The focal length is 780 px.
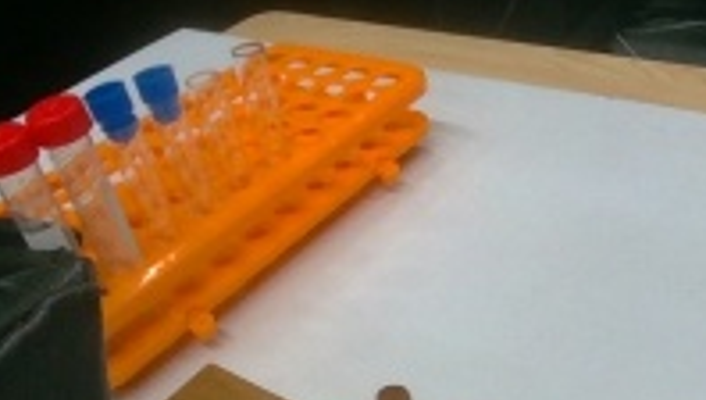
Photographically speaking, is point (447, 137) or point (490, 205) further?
point (447, 137)

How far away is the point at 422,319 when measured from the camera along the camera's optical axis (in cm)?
33.3

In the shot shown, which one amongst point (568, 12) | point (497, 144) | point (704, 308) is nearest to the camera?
point (704, 308)

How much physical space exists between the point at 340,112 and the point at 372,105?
17 millimetres

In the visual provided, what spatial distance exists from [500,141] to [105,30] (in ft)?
3.558

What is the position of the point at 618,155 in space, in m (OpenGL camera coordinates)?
(0.144, 0.024, -0.412)

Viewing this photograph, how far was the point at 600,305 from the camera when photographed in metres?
0.321

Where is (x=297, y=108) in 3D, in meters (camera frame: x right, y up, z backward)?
(-0.029, 0.049, -0.426)

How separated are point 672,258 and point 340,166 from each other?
17.2cm

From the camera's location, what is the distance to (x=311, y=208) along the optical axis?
1.263ft

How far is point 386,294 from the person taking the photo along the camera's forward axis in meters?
0.353

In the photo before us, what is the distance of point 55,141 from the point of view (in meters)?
0.283

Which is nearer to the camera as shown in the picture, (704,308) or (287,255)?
(704,308)

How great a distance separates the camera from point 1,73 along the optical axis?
120.6cm

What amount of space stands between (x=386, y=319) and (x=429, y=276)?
33 millimetres

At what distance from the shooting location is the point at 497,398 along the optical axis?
28.9 cm

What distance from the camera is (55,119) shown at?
28.1 cm

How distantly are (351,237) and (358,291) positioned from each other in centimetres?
4.2

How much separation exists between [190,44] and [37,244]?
15.61 inches

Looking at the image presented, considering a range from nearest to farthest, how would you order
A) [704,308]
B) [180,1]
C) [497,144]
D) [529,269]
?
[704,308], [529,269], [497,144], [180,1]

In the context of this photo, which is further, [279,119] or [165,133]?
[279,119]

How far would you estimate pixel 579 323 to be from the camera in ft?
1.030

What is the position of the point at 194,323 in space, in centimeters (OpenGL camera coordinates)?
(-6.7, -5.3, -33.3)
